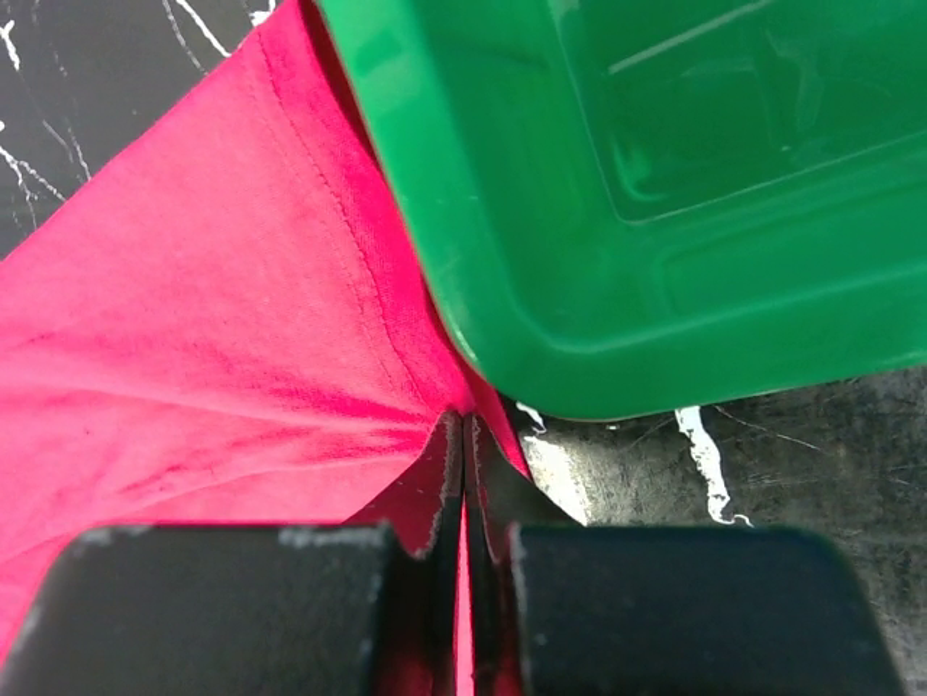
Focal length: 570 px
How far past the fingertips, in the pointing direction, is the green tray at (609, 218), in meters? 0.016 m
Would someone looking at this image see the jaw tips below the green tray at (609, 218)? yes
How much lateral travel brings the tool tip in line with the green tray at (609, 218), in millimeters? right by 31 mm
